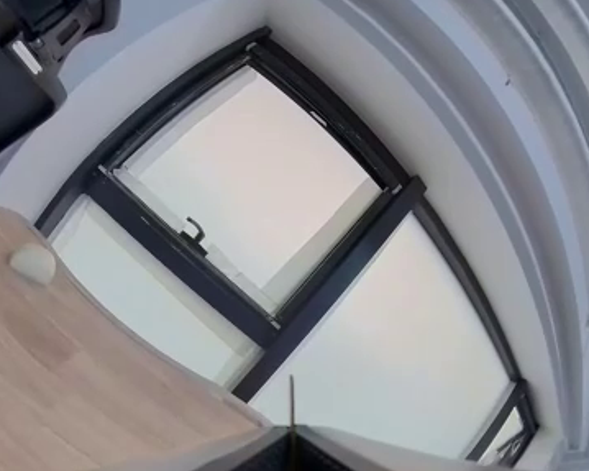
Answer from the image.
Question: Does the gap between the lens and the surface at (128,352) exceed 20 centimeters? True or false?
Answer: true

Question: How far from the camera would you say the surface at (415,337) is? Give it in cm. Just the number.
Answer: 100.6

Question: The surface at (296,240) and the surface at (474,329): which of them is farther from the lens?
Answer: surface at (474,329)

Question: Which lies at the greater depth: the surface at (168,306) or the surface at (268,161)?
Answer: surface at (268,161)

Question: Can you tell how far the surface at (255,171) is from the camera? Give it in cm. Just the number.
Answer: 89.7

